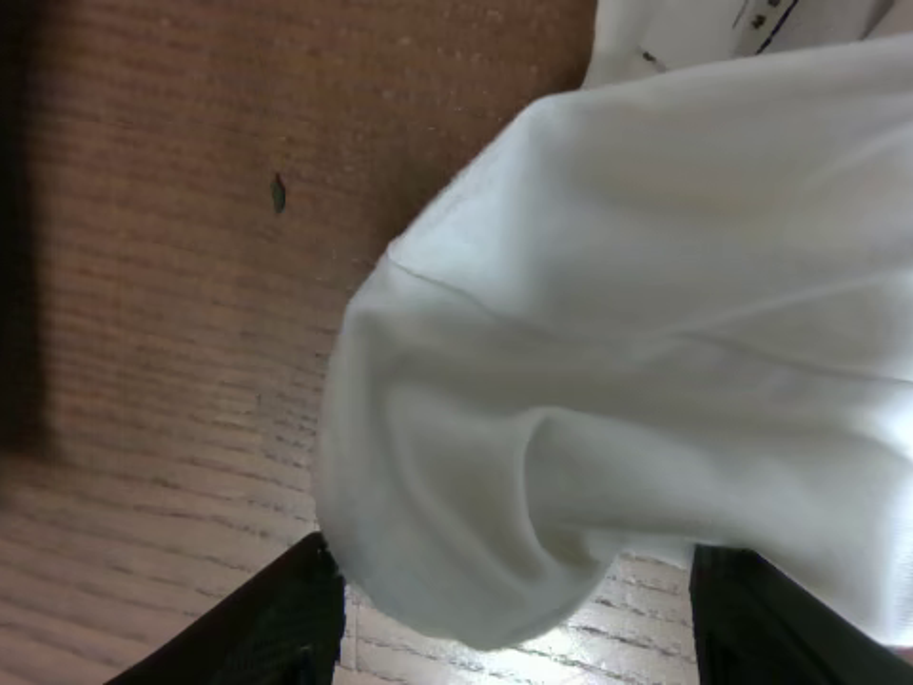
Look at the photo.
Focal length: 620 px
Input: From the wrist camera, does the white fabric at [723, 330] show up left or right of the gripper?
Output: Right.
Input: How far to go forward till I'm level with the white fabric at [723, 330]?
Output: ~23mm.
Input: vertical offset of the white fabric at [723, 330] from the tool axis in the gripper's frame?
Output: 29mm up.
